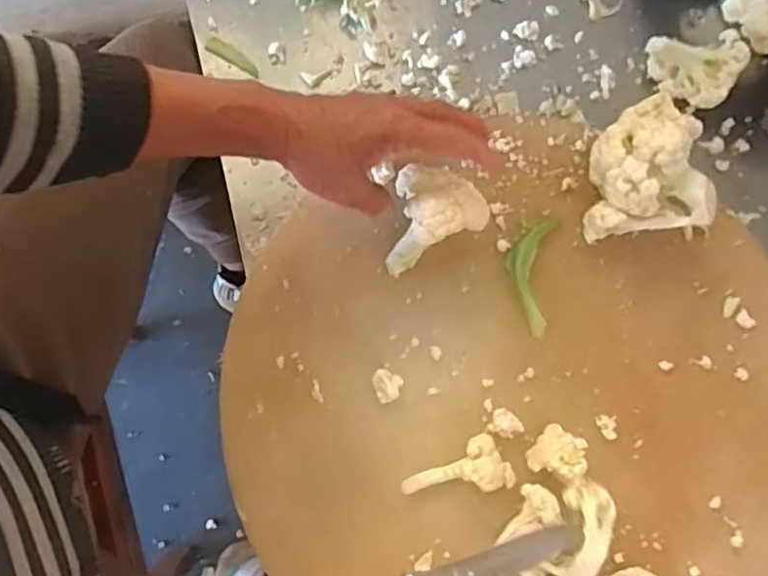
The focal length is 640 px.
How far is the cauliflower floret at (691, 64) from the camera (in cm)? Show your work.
Edge pixels: (645, 61), (750, 61)
Actual size: about 8.2 cm
Size in pixels = 750 - 645 = 105 px
Distance = focal length * actual size / size in pixels = 640 * 8.2 / 105 = 50.0 cm
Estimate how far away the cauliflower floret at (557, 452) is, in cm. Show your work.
Edge pixels: (525, 453), (586, 453)
Actual size: about 4.2 cm
Size in pixels = 586 - 525 = 61 px
Distance = focal length * actual size / size in pixels = 640 * 4.2 / 61 = 44.1 cm
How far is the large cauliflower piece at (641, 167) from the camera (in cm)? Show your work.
Edge pixels: (655, 93), (655, 230)
Actual size: about 9.6 cm
Size in pixels = 230 - 93 = 137 px
Distance = focal length * actual size / size in pixels = 640 * 9.6 / 137 = 44.8 cm
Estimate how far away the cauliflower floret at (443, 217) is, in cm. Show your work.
Edge pixels: (409, 163), (409, 269)
Actual size: about 7.4 cm
Size in pixels = 269 - 163 = 106 px
Distance = focal length * actual size / size in pixels = 640 * 7.4 / 106 = 44.7 cm
